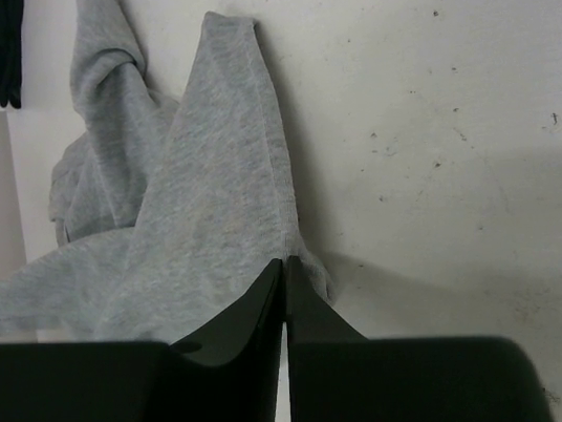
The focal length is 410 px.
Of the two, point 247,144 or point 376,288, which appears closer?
point 376,288

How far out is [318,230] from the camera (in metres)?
0.175

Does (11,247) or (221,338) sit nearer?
(221,338)

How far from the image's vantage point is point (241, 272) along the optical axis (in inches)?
6.95

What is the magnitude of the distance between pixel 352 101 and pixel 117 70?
0.171m

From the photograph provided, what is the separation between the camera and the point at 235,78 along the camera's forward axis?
0.183 m

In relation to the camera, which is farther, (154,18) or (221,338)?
(154,18)

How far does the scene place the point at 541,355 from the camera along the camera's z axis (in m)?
0.114

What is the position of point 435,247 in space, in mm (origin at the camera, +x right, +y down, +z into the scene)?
(52, 12, 135)

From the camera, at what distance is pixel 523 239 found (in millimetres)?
114

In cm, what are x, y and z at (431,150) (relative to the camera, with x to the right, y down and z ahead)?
(4.9, -2.0, 13.2)

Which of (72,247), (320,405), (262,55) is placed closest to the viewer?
(320,405)

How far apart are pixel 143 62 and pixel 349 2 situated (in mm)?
161

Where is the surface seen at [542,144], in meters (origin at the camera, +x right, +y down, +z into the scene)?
(0.071, -0.018, 0.108)

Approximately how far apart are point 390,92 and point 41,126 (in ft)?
1.595

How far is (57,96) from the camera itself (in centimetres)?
43.7

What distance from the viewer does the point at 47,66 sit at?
45.1 cm

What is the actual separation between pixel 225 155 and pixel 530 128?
4.79 inches

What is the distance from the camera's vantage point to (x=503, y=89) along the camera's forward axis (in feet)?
0.371

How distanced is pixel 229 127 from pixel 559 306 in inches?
5.57

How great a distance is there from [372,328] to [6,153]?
2.397ft

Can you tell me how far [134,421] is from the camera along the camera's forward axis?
3.1 cm

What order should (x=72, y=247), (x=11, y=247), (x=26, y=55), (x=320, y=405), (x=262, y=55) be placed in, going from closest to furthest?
1. (x=320, y=405)
2. (x=262, y=55)
3. (x=72, y=247)
4. (x=26, y=55)
5. (x=11, y=247)
